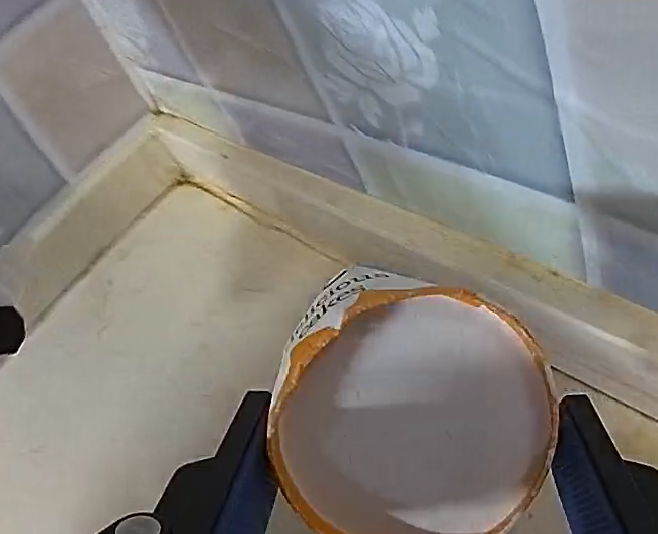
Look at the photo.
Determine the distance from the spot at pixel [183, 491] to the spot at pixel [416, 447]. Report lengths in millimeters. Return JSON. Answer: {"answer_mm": 41}
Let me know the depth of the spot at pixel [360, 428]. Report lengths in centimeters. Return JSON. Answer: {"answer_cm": 10.7}
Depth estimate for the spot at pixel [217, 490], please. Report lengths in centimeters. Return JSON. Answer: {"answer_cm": 8.8}
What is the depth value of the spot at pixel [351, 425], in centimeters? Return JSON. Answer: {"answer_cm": 10.7}
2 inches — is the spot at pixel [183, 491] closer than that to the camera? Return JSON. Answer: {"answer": false}
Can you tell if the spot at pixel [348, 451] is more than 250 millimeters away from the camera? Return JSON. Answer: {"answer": false}
